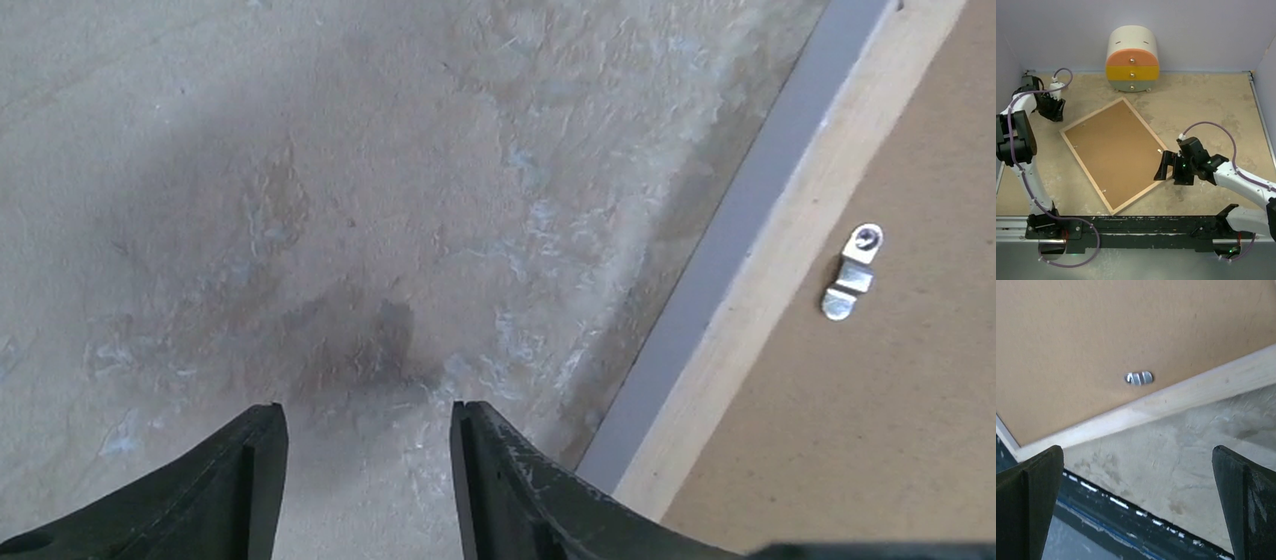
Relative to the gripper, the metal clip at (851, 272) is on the right.
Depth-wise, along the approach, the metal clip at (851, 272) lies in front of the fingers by 34 mm.
